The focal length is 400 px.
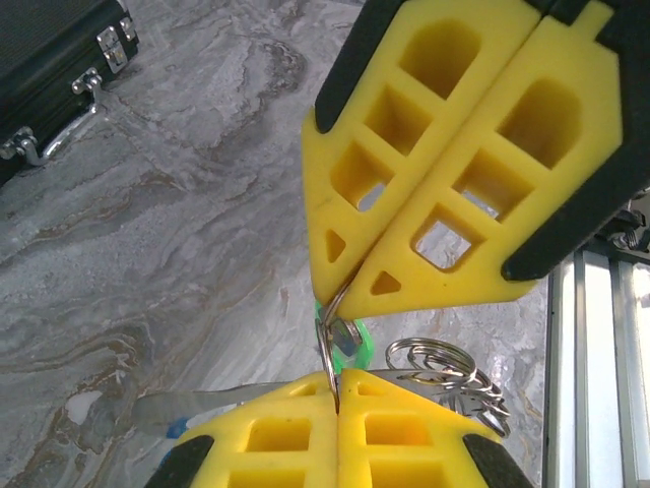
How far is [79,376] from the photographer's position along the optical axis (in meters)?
0.266

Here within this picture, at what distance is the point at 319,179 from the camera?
0.250 ft

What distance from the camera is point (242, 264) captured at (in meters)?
0.321

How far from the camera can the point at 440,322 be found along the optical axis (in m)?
0.300

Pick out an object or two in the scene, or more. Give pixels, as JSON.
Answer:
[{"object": "keyring", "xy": [327, 341]}, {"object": "green key", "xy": [355, 344]}]

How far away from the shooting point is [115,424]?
0.822 feet

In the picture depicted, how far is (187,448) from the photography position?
0.061m

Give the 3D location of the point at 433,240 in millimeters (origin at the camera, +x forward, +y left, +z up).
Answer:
(342, -89, 4)

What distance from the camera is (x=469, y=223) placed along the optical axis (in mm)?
66

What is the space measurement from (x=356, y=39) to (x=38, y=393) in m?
0.304

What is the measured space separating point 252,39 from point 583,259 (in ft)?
1.481

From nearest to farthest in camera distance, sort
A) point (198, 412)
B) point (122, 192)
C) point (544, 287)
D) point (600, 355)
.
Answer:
point (198, 412) < point (600, 355) < point (544, 287) < point (122, 192)

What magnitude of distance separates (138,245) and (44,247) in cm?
7.5

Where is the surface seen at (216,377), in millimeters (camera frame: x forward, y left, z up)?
(270, 77, -90)

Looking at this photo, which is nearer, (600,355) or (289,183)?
(600,355)

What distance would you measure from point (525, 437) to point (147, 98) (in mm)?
466

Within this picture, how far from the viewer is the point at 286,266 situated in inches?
12.66
